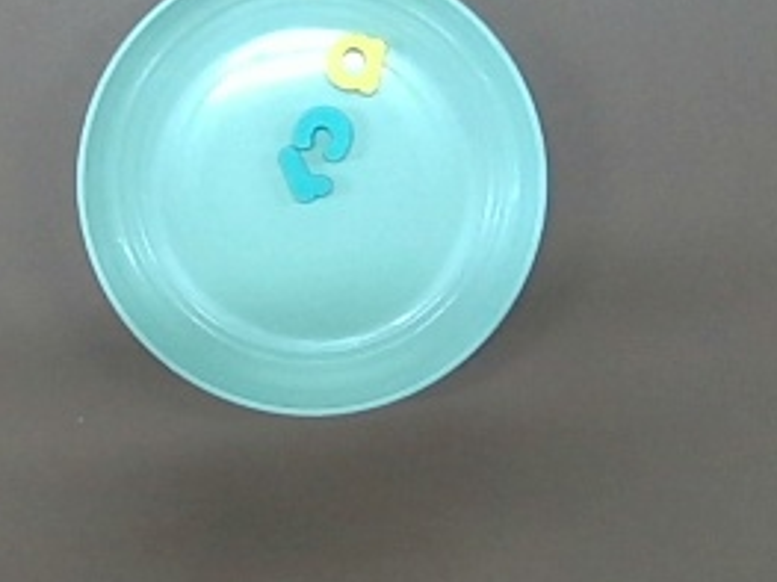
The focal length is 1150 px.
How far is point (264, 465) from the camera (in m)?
0.524
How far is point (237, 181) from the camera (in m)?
0.503
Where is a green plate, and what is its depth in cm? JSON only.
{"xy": [311, 152], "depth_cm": 49.9}
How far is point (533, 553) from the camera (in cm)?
52.4
